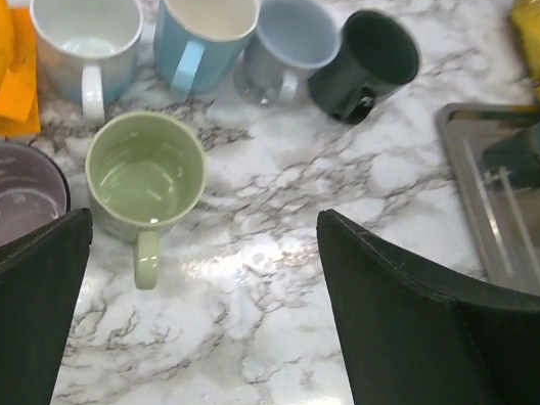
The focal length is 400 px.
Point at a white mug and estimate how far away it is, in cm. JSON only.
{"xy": [86, 27], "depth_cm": 38.6}
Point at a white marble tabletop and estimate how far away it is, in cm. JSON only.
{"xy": [279, 216], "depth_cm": 40.0}
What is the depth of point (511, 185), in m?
0.503
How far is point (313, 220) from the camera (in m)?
0.409
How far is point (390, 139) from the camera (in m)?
0.475
